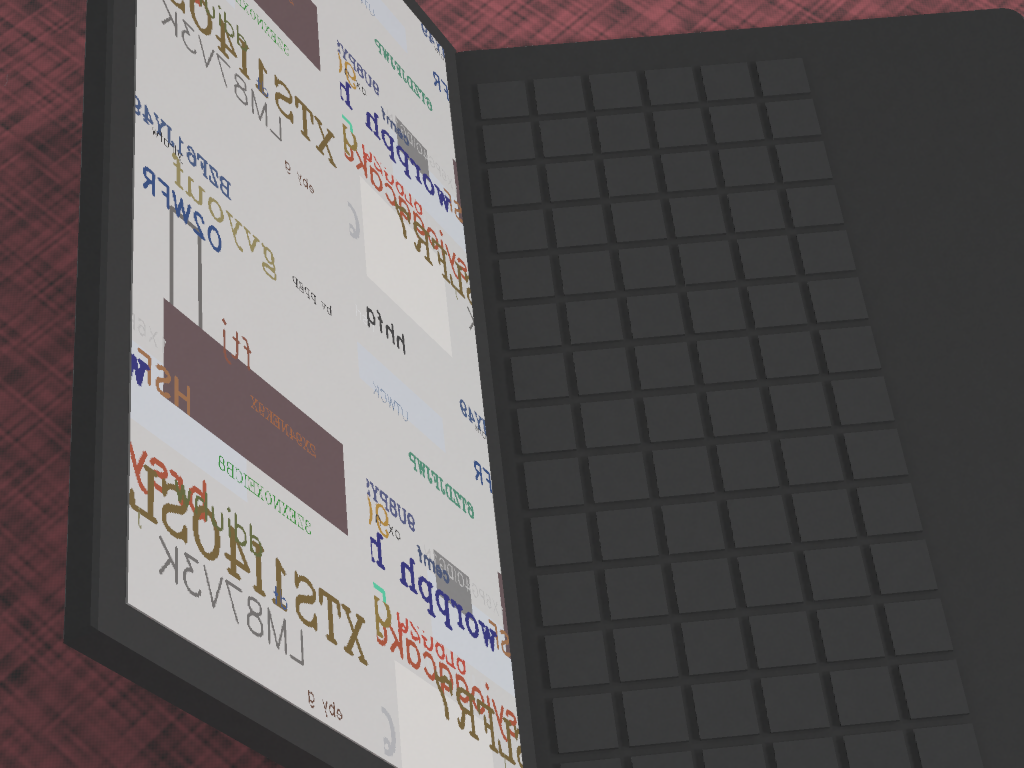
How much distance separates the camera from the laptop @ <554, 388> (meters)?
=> 0.580
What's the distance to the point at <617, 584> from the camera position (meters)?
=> 0.542
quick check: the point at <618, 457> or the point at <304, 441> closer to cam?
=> point at <304, 441>
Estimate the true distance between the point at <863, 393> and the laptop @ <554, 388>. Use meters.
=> 0.092
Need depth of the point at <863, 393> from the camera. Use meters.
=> 0.578
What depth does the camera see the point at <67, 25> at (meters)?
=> 0.688
